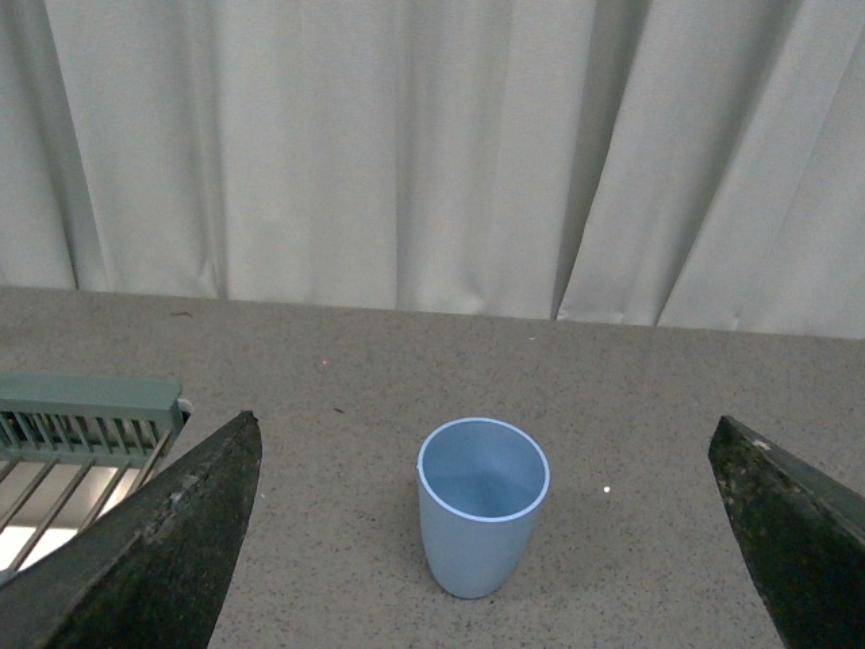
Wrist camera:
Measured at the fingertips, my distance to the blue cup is 28.8cm.
